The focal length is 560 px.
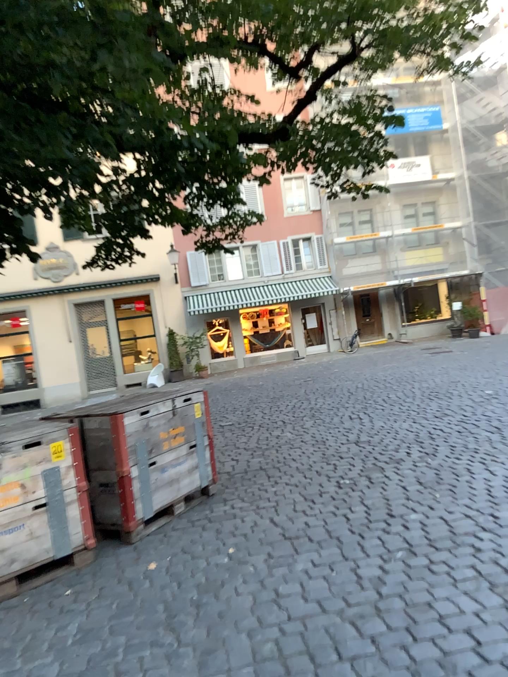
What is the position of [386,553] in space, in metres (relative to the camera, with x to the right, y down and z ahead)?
(0.80, 1.32, 3.33)

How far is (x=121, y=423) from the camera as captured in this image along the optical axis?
414 centimetres

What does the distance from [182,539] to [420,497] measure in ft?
5.85

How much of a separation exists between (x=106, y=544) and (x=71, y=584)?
599 mm

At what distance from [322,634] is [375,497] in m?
1.89

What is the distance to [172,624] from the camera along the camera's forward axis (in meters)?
2.80

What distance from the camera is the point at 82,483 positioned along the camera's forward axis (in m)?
3.82

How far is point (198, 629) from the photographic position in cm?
272

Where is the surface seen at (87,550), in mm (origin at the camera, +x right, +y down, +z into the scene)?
(-1133, 1500, 3822)

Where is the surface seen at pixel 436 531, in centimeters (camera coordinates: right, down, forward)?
(117, 127, 355)

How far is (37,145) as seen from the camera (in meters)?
4.05

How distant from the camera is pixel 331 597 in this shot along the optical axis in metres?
2.86

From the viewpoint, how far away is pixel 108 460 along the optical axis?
4141 millimetres

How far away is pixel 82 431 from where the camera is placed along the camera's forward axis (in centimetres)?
418

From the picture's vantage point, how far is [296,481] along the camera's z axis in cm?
493

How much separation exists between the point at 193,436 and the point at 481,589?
276cm
